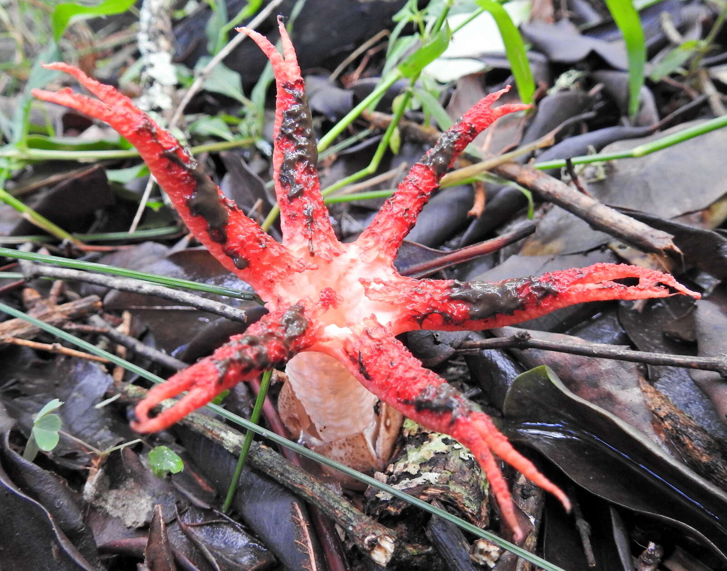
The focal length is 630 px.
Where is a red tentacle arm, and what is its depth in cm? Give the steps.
Position in the image: (515, 295)
Endpoints: (369, 299), (695, 293)
Span in pixels = sqrt((695 - 369)^2 + (299 - 293)^2) = 326 px
Physical span ≈ 6.2 cm
Depth = focal length * physical span / span in pixels = 630 * 6.2 / 326 = 12.0 cm
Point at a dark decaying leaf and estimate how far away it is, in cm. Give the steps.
Position in the image: (592, 379)
Endpoints: (493, 330), (660, 440)
Span in pixels = sqrt((660 - 493)^2 + (440 - 330)^2) = 200 px
Physical span ≈ 4.6 cm
Depth = focal length * physical span / span in pixels = 630 * 4.6 / 200 = 14.5 cm
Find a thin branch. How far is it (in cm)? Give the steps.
Position in the image: (300, 485)
Endpoints: (127, 385), (424, 553)
Span in pixels = sqrt((424 - 127)^2 + (553 - 385)^2) = 341 px
Physical span ≈ 7.3 cm
Depth = focal length * physical span / span in pixels = 630 * 7.3 / 341 = 13.5 cm
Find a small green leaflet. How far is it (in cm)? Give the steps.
Position in the image: (426, 53)
Endpoints: (402, 75), (450, 30)
Span in pixels = sqrt((450 - 402)^2 + (75 - 30)^2) = 66 px
Physical span ≈ 1.7 cm
Depth = focal length * physical span / span in pixels = 630 * 1.7 / 66 = 16.2 cm
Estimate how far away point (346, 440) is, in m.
0.145
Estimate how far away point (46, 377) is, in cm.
16.5
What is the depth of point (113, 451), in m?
0.149
